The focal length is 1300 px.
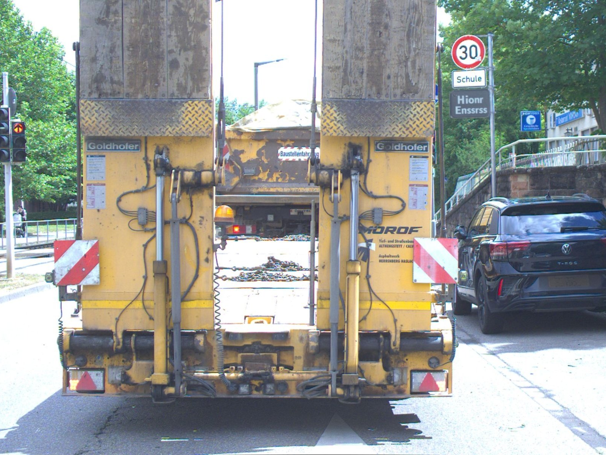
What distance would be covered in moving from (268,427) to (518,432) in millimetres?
1707

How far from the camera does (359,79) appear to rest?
319 inches

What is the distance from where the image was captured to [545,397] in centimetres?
1030

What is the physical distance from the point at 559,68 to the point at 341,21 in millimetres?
17828

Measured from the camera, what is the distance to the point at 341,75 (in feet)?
26.6

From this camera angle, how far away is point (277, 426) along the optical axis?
29.4ft

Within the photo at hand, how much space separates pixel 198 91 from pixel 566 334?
7.89 meters

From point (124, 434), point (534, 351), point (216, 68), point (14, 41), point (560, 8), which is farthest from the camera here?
point (14, 41)

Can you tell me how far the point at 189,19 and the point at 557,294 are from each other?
24.4ft

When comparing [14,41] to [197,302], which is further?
[14,41]

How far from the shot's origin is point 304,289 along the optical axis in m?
10.2

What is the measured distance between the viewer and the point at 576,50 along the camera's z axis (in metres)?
24.9

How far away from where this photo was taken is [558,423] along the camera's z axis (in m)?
9.04

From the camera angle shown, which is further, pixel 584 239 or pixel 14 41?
pixel 14 41

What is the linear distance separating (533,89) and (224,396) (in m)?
18.4

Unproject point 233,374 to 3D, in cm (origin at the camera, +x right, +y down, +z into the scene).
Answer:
(-47, 97, 869)

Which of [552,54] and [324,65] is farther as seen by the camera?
[552,54]

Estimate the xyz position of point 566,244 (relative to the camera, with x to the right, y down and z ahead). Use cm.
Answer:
(291, 18, 1429)

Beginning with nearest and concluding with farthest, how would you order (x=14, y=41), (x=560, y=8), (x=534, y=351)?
1. (x=534, y=351)
2. (x=560, y=8)
3. (x=14, y=41)

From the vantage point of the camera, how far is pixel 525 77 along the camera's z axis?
25.4m

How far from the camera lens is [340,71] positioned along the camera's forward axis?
8140 mm

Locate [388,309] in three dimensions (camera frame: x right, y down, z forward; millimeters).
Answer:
(546, 520, 8270)

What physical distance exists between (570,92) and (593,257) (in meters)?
11.4
